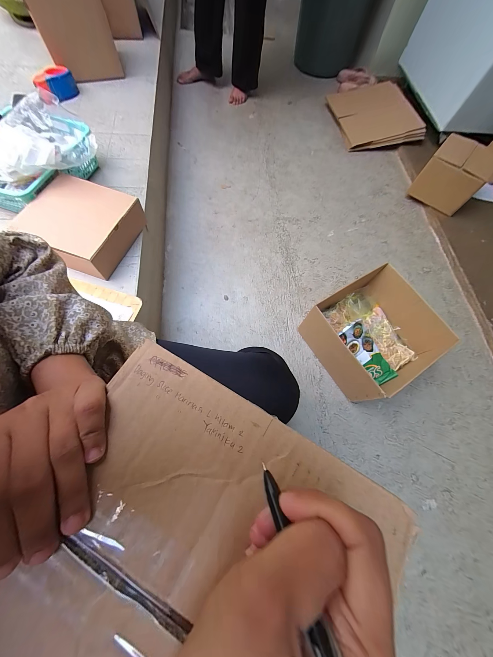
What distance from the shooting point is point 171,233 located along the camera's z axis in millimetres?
914

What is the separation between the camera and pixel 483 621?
562 mm

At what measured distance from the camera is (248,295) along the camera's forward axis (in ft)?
2.893

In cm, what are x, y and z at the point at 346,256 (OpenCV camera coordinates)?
(42.6, -30.7, 96.0)

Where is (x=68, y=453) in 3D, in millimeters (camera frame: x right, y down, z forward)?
(-104, 72, 131)

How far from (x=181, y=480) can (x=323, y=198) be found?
4.007ft

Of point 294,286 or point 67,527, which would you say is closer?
point 67,527

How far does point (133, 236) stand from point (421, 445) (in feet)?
3.482

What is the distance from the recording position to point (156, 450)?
15.1cm

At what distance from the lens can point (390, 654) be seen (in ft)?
0.249

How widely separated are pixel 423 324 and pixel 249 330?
55.7cm

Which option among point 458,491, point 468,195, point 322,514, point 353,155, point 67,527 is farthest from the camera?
point 353,155

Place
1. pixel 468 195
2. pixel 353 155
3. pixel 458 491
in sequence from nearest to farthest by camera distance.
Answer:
pixel 458 491 → pixel 468 195 → pixel 353 155

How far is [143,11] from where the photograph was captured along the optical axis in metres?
0.880

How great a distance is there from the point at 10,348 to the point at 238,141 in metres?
1.309

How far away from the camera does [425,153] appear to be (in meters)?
1.125

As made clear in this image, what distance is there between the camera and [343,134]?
46.61 inches

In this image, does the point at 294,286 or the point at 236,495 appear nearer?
the point at 236,495

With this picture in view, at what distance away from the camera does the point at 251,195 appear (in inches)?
40.99

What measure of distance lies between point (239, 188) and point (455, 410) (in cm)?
121.5

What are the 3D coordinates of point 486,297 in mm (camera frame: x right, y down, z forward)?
(921, -118, 864)

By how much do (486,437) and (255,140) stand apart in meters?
1.538

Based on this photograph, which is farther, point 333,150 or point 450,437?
point 333,150
